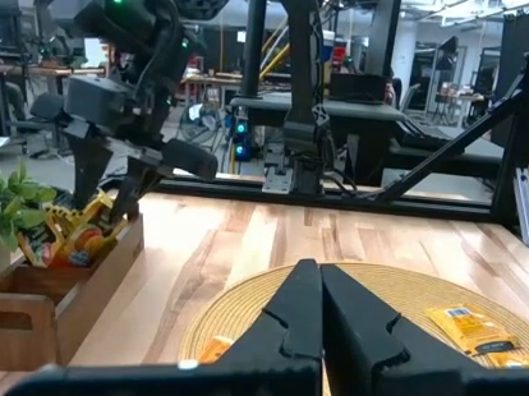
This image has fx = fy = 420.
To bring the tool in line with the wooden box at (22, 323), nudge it left.
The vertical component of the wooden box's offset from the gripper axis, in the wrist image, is 5.6 inches down.
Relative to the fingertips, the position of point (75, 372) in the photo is lower.
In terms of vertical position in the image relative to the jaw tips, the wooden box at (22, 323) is further down.
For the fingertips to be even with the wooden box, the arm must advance 7.1 inches.
